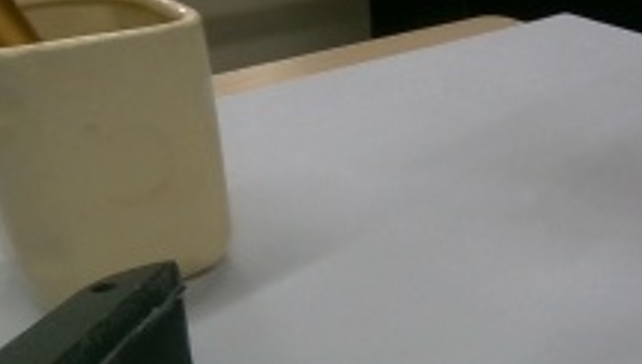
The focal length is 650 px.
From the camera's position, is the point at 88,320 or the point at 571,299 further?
the point at 571,299

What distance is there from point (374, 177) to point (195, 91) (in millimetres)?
141

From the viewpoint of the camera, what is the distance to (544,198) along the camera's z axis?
1.124 feet

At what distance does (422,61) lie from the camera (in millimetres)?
551

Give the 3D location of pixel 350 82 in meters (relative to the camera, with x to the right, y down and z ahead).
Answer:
(0.025, -0.076, 0.510)

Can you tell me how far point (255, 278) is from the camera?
0.955 ft

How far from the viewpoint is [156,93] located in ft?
0.810

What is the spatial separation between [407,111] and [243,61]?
1400 millimetres

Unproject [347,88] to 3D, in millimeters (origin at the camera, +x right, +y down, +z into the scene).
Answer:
(22, -70, 497)

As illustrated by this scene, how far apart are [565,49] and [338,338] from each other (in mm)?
433

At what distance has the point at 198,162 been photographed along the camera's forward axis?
0.877 ft

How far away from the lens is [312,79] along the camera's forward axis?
20.29 inches

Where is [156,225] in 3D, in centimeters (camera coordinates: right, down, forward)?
(-6.3, 1.8, 26.6)

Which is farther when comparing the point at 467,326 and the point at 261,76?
the point at 261,76

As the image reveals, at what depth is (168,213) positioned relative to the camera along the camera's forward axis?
0.878ft

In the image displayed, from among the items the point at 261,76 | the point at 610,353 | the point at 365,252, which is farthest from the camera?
the point at 261,76

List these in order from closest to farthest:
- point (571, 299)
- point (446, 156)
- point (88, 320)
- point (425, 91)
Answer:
point (88, 320), point (571, 299), point (446, 156), point (425, 91)

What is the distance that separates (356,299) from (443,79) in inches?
11.13

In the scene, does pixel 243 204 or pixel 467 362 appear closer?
pixel 467 362

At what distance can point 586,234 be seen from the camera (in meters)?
0.309

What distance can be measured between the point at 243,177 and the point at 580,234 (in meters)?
0.187

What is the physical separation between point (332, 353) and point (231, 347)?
0.039 meters

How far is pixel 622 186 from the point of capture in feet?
1.148
